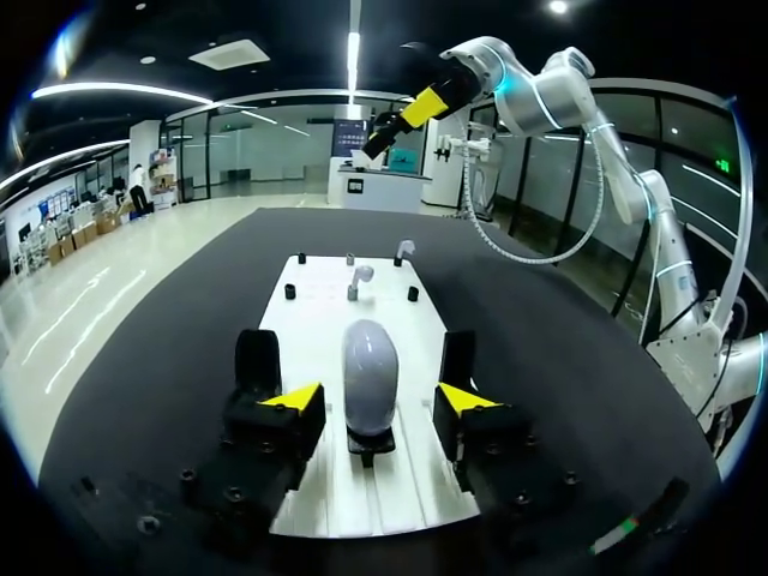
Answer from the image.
open gripper how much for the pale lavender-grey earbud case? Answer in a sentence.
I'd estimate 2.0 centimeters.

The pale lavender-grey earbud case at (370,375) is how far from the black stand at (371,447)? Tell me briefly.
Somewhere around 3.8 centimeters.

